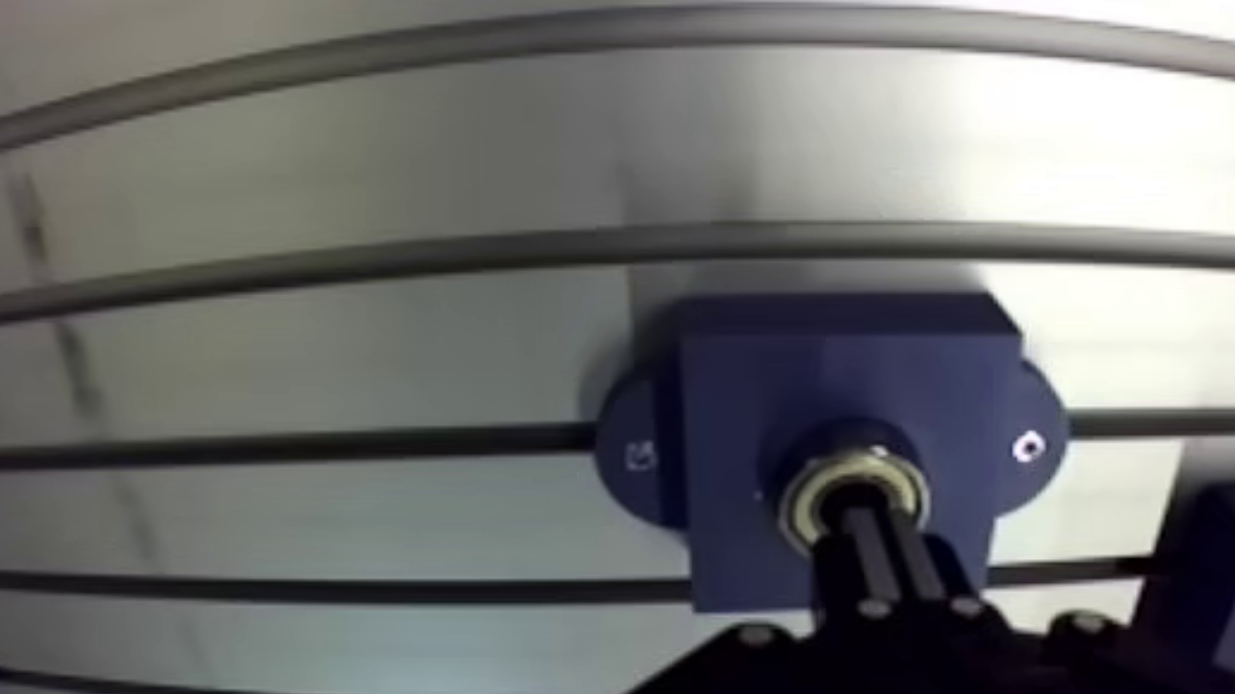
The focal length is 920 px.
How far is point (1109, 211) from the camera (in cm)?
20.1
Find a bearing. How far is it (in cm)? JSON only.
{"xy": [807, 506], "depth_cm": 20.0}
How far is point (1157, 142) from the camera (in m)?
0.192
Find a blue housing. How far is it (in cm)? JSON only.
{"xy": [759, 391], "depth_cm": 19.8}
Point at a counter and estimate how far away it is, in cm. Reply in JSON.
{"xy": [307, 357], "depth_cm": 21.7}
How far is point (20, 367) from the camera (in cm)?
21.4
